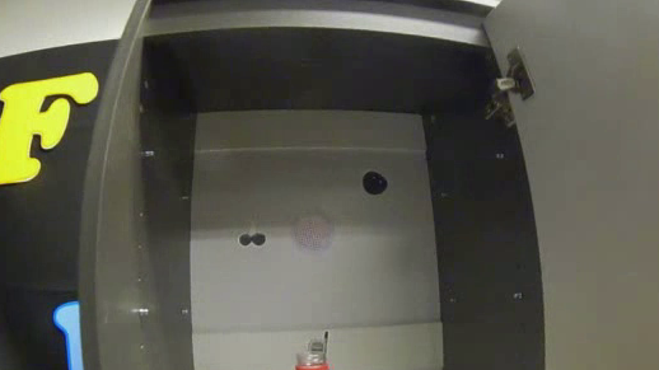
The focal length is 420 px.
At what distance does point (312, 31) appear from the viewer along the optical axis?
0.389 metres

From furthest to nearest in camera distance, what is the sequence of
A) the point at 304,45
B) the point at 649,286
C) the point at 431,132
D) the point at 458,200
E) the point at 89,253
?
the point at 431,132 > the point at 458,200 > the point at 304,45 > the point at 89,253 > the point at 649,286

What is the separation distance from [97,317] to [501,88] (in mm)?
414

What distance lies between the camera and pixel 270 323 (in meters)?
0.504

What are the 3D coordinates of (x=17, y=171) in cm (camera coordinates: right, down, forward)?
(-66.3, -8.2, 69.2)

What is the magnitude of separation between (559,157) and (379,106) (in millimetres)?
373

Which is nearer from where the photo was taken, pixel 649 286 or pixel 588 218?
pixel 649 286

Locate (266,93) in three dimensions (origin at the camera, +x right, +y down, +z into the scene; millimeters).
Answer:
(-87, -151, 564)

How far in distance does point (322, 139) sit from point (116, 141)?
37.4 centimetres

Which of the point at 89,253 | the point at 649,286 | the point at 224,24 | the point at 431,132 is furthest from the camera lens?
the point at 431,132

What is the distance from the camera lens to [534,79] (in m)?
0.327

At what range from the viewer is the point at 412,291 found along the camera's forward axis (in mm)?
553

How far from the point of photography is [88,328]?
223 millimetres

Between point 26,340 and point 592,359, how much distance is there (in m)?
0.864

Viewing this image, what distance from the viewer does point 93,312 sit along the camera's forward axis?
0.228m

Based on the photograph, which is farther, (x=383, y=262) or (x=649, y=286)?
(x=383, y=262)

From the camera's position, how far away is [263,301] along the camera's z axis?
515mm

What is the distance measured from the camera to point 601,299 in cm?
23.0

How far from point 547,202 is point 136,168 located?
0.358 meters

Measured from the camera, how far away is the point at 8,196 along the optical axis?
0.666 m

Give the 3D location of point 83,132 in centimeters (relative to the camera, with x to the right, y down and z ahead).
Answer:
(-51.9, -15.7, 75.9)

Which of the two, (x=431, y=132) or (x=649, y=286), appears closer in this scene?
(x=649, y=286)

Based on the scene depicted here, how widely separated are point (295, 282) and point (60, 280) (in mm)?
474
